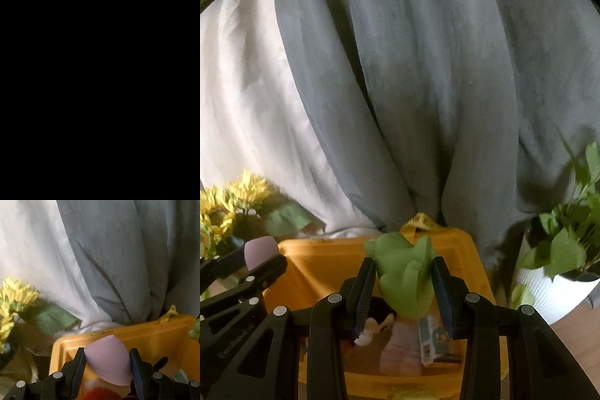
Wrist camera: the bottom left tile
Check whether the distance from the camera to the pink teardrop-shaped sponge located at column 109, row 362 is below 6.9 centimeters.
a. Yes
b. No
b.
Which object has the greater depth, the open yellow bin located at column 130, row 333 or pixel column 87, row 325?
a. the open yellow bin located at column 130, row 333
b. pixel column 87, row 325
b.
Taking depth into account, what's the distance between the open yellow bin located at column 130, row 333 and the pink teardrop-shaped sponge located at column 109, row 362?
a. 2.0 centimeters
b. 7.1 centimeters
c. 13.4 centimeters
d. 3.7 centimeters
c.
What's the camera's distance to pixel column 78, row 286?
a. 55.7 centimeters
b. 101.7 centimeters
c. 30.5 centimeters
c.
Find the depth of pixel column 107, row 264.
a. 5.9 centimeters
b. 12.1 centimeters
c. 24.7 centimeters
c.
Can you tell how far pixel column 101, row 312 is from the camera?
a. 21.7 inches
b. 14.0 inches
b.
